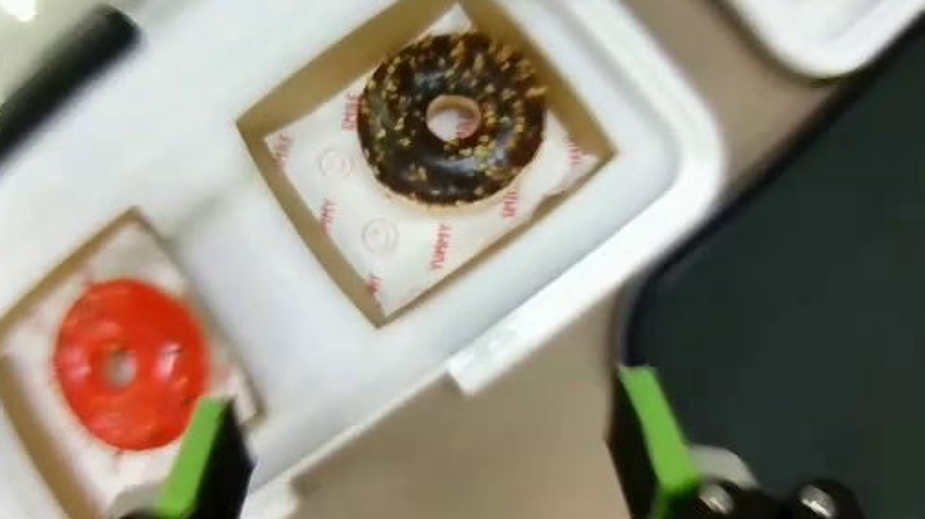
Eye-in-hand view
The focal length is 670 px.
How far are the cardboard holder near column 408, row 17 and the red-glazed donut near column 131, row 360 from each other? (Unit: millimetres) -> 228 millimetres.
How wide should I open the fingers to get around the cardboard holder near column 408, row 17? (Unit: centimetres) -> 15.0 centimetres.
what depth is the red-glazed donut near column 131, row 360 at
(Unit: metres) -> 0.317 metres.
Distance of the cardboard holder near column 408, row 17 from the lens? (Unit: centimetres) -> 33.8 centimetres.
